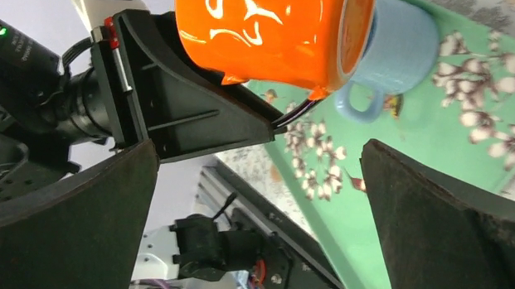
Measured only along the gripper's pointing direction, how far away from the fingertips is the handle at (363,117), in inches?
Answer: Around 6.0 inches forward.
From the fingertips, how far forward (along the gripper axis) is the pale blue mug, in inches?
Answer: Still 7.0 inches.
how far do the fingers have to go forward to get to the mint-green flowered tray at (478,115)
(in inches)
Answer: I'd say 4.5 inches.
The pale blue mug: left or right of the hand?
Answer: Right, judging by the image.
